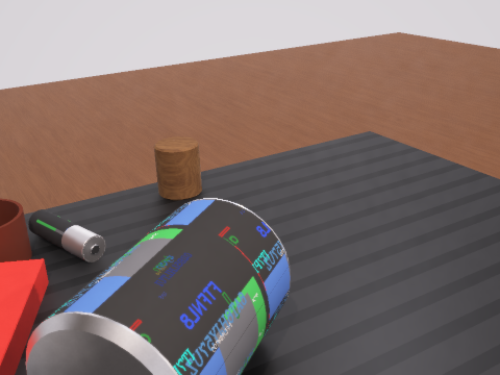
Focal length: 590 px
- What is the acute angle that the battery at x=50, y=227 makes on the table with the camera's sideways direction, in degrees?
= 41
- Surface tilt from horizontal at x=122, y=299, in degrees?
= 5
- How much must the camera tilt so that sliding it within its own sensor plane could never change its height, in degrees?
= 67
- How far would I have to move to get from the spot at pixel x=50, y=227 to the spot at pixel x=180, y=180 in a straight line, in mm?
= 107
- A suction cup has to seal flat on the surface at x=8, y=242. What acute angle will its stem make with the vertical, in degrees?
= 90
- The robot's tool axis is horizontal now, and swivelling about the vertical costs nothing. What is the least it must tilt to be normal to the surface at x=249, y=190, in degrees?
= 90
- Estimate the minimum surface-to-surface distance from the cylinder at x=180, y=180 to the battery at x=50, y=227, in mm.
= 83
